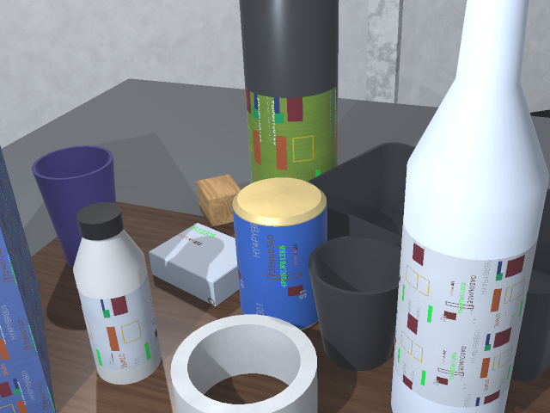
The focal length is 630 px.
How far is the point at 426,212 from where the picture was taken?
34.1cm

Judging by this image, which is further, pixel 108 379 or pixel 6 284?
pixel 108 379

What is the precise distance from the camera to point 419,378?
39.5cm

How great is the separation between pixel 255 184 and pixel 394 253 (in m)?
0.123

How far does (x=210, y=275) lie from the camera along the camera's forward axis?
1.795ft

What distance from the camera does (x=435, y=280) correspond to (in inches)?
13.98

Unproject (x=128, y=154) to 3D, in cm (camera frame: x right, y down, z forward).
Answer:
(-19.7, -7.0, 84.5)

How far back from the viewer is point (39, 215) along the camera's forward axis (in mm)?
709

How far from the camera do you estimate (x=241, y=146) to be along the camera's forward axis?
2.796 feet

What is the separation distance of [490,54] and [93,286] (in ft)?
0.955

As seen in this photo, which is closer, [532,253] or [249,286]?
[532,253]

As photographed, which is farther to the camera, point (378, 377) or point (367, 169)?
point (367, 169)

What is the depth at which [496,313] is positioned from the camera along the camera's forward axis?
0.356 meters

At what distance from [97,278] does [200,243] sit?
0.564ft

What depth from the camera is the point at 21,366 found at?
16.61 inches

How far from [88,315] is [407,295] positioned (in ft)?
0.738

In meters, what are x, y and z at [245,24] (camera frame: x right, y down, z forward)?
(-0.026, -0.158, 0.549)
